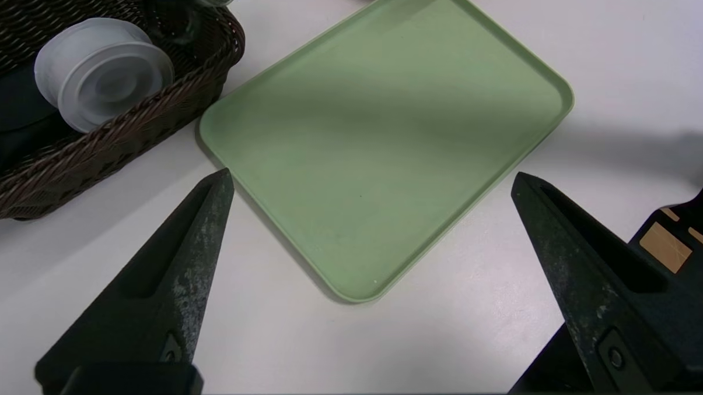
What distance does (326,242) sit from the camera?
37.5cm

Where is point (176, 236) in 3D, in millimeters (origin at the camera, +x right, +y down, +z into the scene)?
(-42, 9, 89)

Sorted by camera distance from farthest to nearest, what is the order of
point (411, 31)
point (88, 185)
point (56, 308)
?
point (411, 31)
point (88, 185)
point (56, 308)

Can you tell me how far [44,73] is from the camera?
0.305m

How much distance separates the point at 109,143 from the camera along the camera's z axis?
0.294 m

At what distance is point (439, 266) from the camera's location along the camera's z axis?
0.379 m

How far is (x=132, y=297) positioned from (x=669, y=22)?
28.27 inches

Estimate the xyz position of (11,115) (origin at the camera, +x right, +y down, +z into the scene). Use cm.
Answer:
(-31.5, -7.6, 33.8)

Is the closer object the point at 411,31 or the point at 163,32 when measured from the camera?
the point at 163,32

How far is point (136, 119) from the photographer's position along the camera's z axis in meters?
0.299

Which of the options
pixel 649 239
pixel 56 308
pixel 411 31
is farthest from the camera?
pixel 411 31

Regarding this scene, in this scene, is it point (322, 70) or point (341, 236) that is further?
point (322, 70)

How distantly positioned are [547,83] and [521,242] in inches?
8.44

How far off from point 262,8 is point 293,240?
309 mm

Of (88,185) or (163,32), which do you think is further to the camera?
(163,32)

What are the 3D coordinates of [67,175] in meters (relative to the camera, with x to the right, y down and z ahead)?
(-0.244, -0.019, 0.315)

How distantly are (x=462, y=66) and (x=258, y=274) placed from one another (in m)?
0.346

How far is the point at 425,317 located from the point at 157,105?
30.4 centimetres

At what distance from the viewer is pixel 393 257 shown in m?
0.376

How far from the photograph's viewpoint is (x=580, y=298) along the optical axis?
0.298ft

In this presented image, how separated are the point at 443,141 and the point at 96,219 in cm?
37.2

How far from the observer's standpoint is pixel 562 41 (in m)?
0.501

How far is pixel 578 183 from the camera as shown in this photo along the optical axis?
0.427 metres
